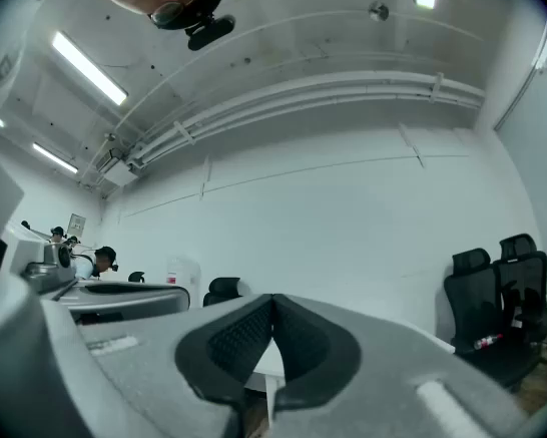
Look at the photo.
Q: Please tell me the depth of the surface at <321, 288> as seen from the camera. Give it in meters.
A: It's roughly 1.064 m from the lens.
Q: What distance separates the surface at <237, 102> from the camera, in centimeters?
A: Somewhere near 125.7 cm.
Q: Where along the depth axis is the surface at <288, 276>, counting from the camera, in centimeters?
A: The camera is 116.9 cm from the surface at <288, 276>.
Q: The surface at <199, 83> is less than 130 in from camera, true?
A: Yep.
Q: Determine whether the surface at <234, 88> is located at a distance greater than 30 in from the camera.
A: Yep.
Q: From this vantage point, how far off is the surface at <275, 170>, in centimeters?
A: I'd say 153.3 cm.
